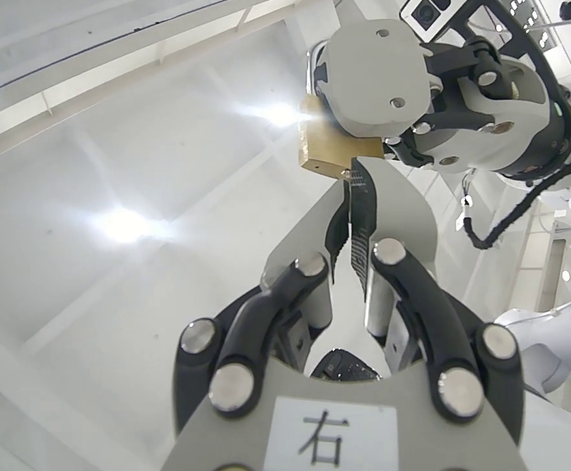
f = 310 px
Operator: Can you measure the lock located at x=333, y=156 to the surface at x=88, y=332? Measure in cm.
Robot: 318 centimetres
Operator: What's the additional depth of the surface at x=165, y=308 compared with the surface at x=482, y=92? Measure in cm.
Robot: 288 centimetres
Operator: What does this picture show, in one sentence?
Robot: Two grey and black robot grippers meet at a brass-coloured block that looks like a padlock, in a bright white setting with glaring reflections.
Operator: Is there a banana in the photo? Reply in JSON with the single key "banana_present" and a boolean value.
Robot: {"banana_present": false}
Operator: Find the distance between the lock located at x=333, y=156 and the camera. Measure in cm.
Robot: 13 centimetres
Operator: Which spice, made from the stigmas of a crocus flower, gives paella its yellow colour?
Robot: Saffron
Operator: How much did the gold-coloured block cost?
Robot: The photo can't tell us its price.
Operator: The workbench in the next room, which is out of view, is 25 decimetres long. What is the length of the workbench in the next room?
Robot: The workbench in the next room is 25 decimetres long.
